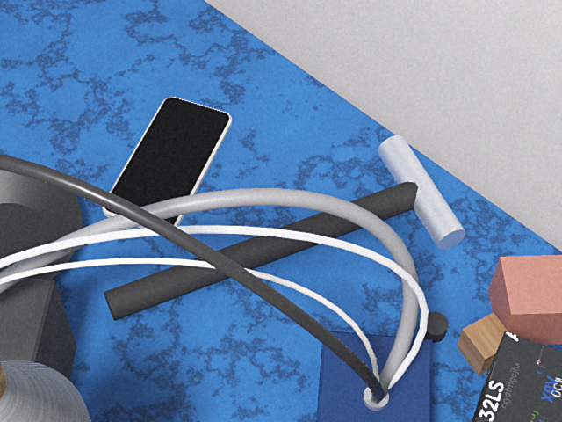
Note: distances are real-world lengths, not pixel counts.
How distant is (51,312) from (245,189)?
0.591 feet

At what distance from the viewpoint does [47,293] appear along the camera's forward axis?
707mm

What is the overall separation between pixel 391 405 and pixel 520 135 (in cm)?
56.6

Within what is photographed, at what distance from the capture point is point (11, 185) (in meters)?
0.88

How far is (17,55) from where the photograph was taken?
38.54 inches

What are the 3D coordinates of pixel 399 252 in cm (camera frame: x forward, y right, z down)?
(67.9, 8.0, 2.8)

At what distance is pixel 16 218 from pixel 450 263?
1.225 feet

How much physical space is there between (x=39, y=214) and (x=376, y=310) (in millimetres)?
299

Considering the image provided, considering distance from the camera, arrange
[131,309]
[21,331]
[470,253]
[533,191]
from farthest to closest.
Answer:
1. [533,191]
2. [470,253]
3. [131,309]
4. [21,331]

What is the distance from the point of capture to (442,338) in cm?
80.4

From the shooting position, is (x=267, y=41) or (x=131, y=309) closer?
(x=131, y=309)

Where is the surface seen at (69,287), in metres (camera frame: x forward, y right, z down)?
(0.832, -0.175, 0.063)

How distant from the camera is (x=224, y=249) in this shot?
0.83 metres

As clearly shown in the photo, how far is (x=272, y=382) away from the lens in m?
0.79

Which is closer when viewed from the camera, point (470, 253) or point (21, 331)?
point (21, 331)

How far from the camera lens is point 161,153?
902 millimetres

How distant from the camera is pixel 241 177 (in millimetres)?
899
